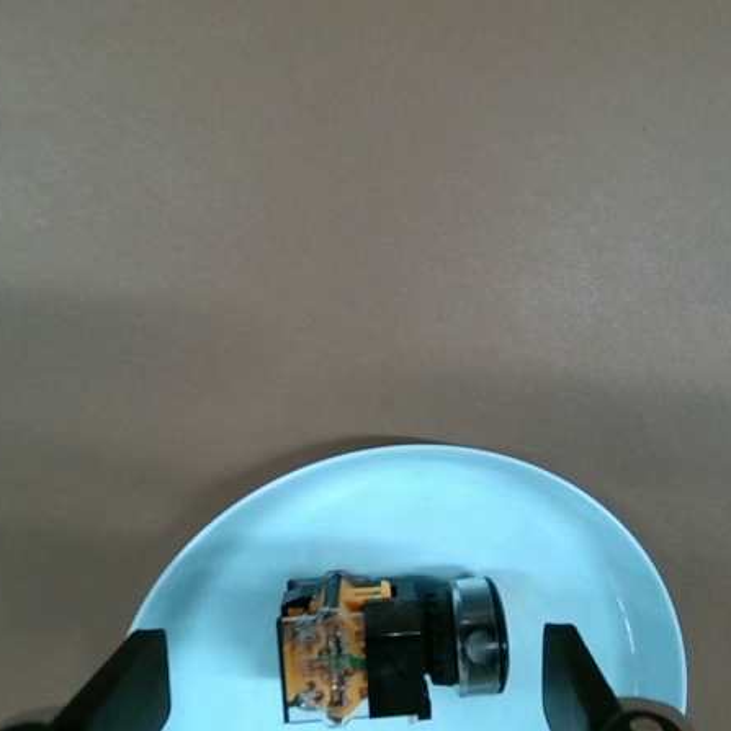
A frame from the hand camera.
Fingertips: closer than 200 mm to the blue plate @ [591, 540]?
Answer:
yep
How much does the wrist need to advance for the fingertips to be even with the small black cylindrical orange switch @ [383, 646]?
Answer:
1.5 cm
